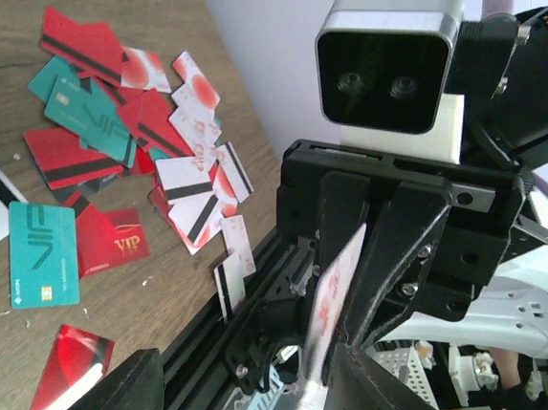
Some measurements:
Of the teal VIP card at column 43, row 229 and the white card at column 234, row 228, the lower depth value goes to the teal VIP card.
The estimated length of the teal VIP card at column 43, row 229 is 3.4 inches.
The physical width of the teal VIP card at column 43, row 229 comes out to 2.1 inches.
